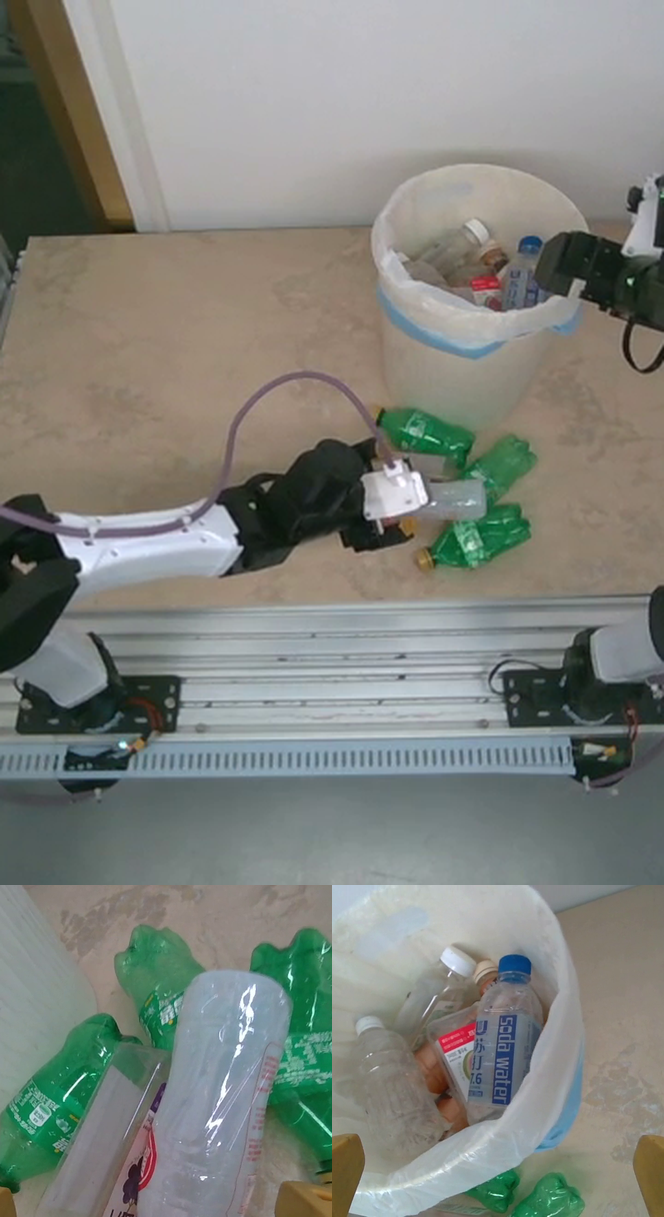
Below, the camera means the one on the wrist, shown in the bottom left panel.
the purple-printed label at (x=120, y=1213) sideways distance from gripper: Left by 1.2 centimeters
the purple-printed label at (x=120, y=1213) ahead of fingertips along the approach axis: 5.5 centimeters
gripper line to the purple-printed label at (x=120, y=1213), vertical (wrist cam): Down by 6.9 centimeters
